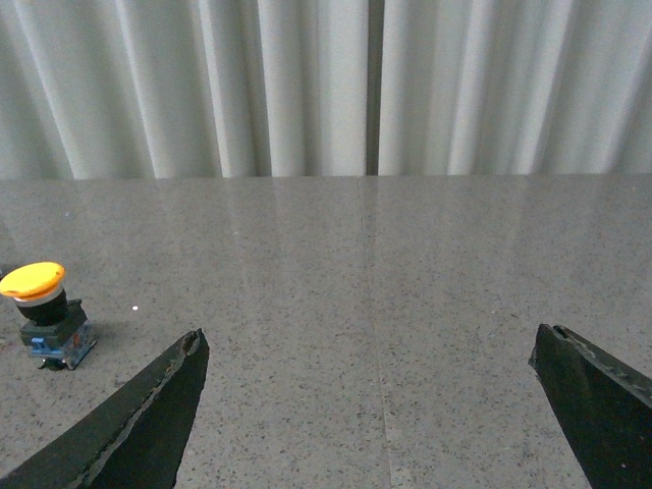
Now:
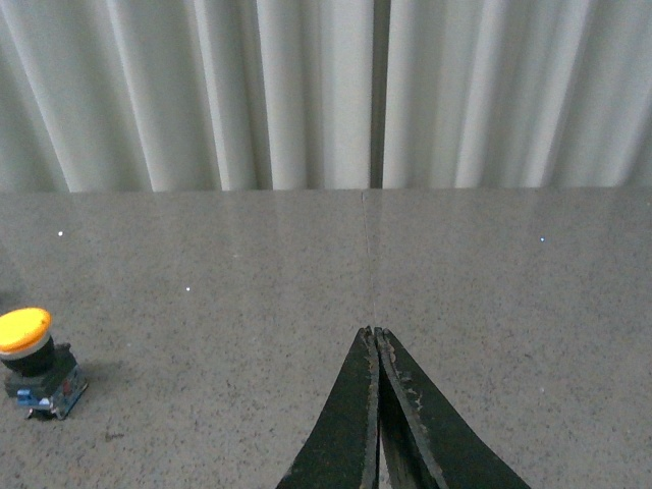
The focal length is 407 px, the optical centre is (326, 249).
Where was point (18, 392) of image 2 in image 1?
[33, 340]
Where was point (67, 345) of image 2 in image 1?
[79, 301]
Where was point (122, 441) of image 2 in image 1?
hidden
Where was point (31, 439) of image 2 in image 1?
[44, 385]
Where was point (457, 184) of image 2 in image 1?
[450, 172]
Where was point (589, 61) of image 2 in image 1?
[575, 52]
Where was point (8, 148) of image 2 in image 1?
[16, 136]
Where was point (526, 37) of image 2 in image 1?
[514, 29]
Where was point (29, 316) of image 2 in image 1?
[44, 268]
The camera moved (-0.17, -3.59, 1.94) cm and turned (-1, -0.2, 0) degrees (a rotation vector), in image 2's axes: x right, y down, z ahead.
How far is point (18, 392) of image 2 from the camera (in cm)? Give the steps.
Same point in image 1: (33, 340)
Lens distortion: small
With the camera's turn undone = (33, 340) rotated by (1, 0.2, 0) degrees = (36, 332)
Disparity in y = 332 − 392 = -60 px
Pixels from centre = 332 − 249 = 83 px
Depth = (focal length × move down − pixels from centre × move ahead) ÷ disparity = (407 × (-3.59) − 83 × 1.94) ÷ (-60) = (-1461.13 − 161.02) ÷ (-60) = -1622.15 ÷ (-60) = 27.0 cm
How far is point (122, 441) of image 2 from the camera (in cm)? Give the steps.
Same point in image 1: hidden, so can't triangulate
Depth ≈ 26.8 cm
